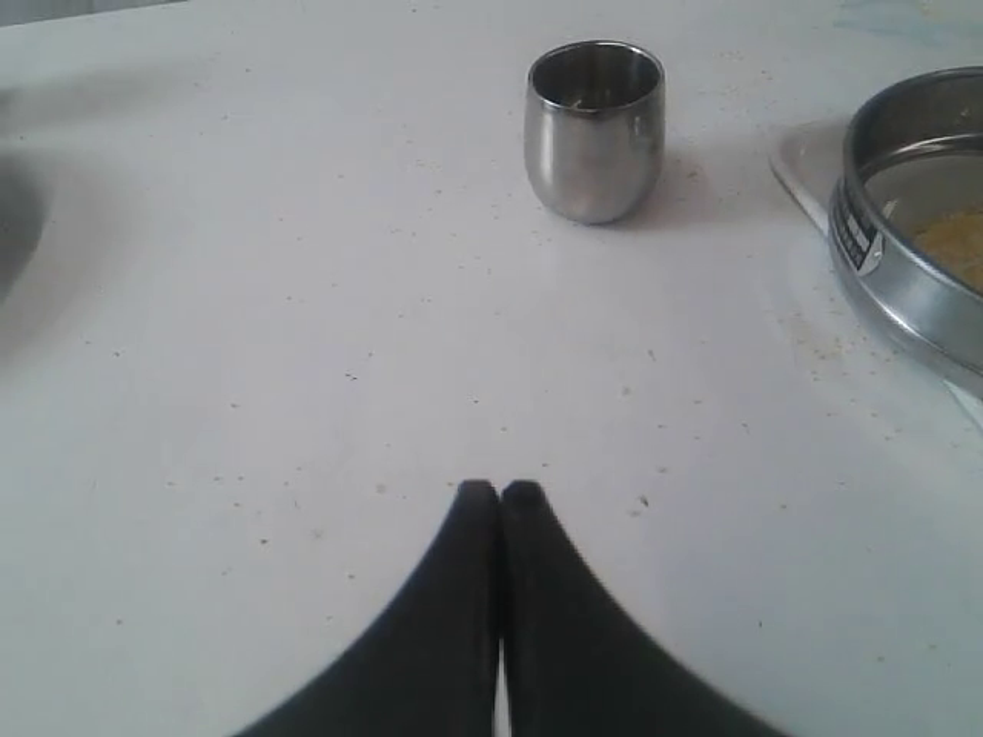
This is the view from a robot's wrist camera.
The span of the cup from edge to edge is 2.9 in.
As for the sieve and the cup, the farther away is the cup.
